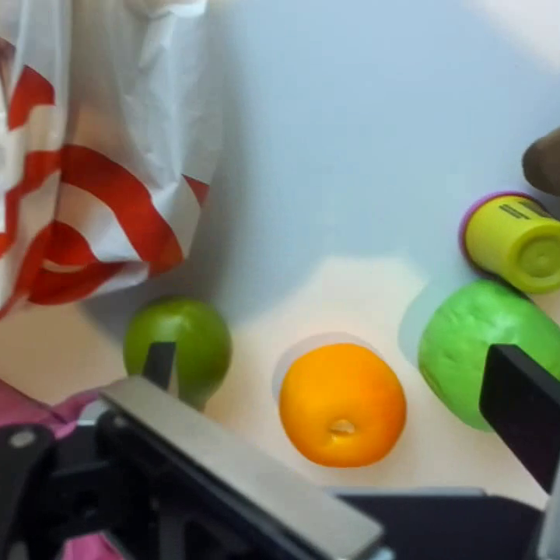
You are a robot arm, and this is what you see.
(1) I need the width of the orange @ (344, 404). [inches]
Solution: approx. 3.0 in
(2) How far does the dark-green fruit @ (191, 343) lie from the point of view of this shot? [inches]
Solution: approx. 12.7 in
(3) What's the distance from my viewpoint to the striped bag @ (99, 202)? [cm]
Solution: approx. 30.9 cm
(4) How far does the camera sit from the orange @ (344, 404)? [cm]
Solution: approx. 32.7 cm
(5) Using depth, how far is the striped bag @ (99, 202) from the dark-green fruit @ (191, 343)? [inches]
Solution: approx. 3.7 in
